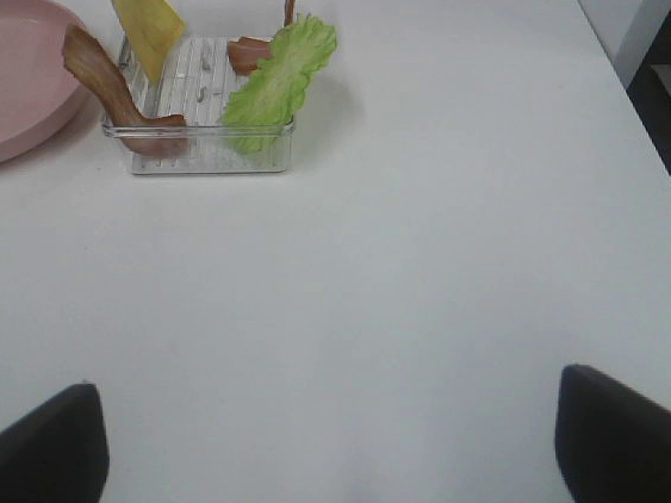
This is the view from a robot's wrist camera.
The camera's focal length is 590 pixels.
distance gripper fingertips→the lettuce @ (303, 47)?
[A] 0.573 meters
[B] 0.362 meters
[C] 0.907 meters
B
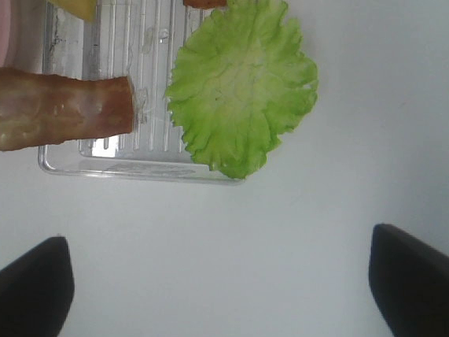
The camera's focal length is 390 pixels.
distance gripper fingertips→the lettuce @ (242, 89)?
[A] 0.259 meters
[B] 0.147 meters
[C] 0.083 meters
B
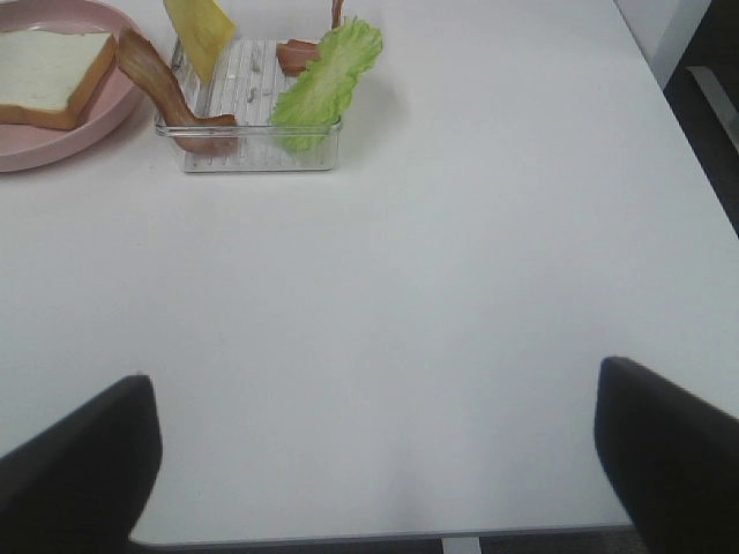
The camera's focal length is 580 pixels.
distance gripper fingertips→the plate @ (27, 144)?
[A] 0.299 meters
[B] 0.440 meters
B
